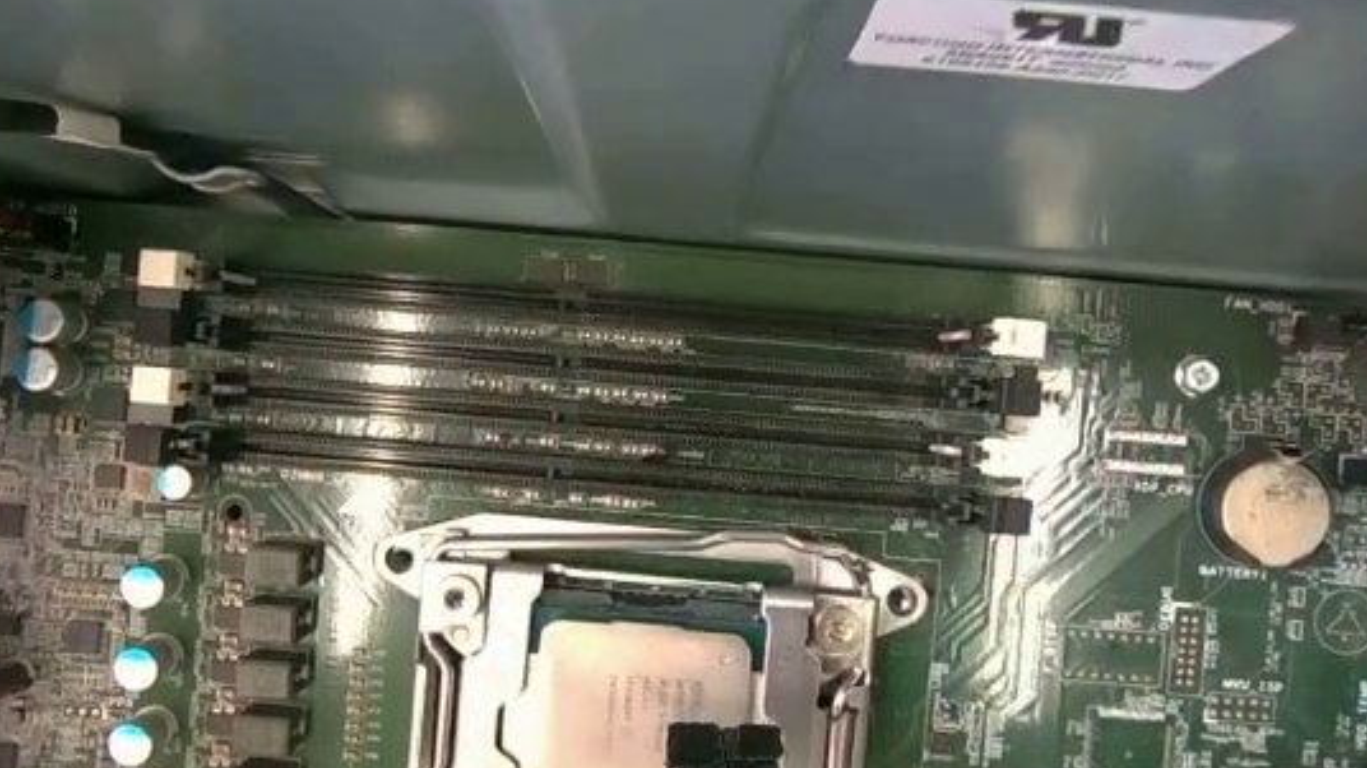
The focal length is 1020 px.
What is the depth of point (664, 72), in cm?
9.5
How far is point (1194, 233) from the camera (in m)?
0.15
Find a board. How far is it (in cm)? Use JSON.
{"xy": [1123, 672], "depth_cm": 18.9}
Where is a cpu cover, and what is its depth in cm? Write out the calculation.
Location: (643, 567)
Edge pixels: (411, 698), (877, 726)
Span in pixels = √((877 - 411)² + (726 - 698)²) = 467 px
Real span ≈ 8.5 cm
Distance from the camera = focal length × real span / span in pixels = 1020 × 8.5 / 467 = 18.6 cm
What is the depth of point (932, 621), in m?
0.19
